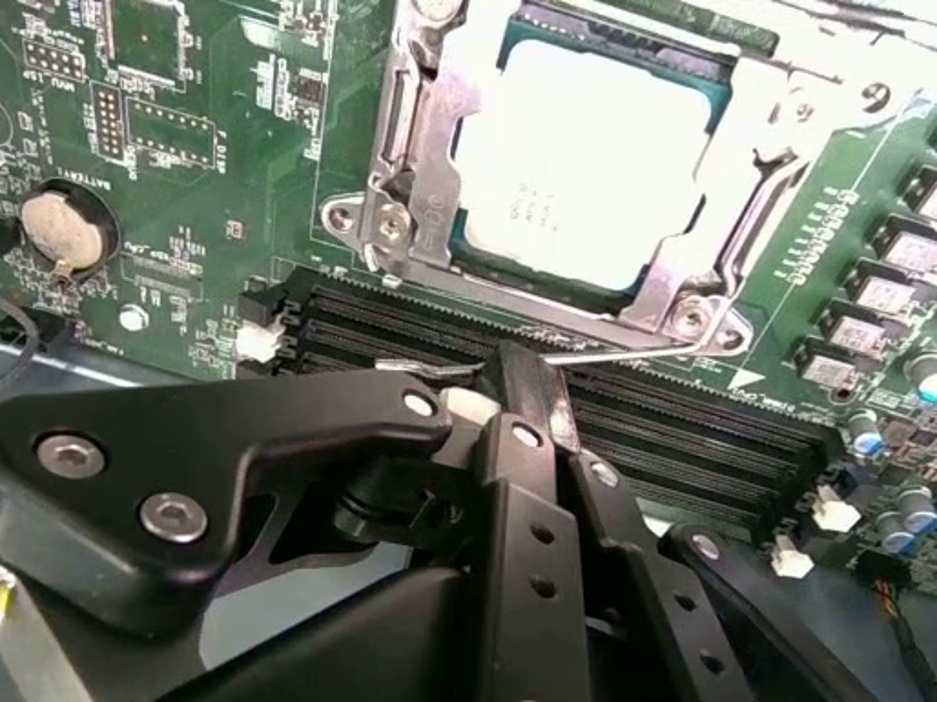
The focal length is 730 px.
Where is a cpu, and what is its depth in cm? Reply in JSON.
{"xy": [586, 163], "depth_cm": 14.2}
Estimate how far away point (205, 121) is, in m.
0.157
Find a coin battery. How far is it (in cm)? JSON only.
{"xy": [64, 223], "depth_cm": 17.3}
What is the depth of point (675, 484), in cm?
20.1
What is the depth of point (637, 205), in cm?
14.6
